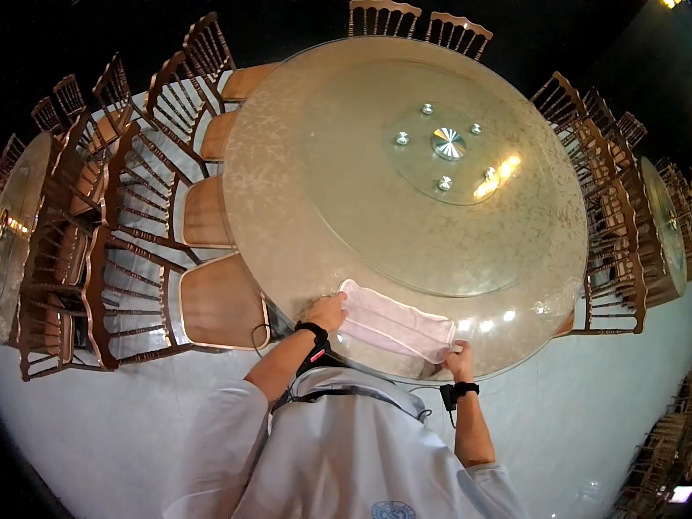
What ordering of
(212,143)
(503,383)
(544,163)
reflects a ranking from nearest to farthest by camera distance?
1. (544,163)
2. (212,143)
3. (503,383)

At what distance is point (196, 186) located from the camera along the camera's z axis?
3.458 ft

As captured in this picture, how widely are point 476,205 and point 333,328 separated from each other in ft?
2.083

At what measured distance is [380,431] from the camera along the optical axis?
33.9 cm

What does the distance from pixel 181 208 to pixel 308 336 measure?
1.333m

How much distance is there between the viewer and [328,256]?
0.719 metres

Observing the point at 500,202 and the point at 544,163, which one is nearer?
the point at 500,202

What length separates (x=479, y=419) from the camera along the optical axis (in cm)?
42.2

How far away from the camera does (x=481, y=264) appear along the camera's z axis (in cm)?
75.9

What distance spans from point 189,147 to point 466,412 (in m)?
1.422

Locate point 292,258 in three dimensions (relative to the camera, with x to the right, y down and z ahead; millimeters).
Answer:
(-143, -2, 711)

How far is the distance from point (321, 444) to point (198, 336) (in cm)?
81.2

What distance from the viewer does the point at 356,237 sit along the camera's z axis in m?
0.740

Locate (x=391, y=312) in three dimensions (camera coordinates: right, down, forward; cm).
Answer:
(11.9, 14.0, 68.7)

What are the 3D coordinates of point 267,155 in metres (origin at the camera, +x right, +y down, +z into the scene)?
(-0.257, -0.332, 0.788)

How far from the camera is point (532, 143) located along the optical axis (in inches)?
38.68

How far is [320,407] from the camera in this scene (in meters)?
0.386

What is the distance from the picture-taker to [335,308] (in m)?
0.577

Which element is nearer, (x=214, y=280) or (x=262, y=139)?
(x=262, y=139)

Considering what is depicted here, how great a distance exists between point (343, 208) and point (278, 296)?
12.14 inches

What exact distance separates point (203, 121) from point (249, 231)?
1.523 metres

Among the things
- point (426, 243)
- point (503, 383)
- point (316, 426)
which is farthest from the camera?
point (503, 383)

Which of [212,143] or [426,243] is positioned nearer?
[426,243]
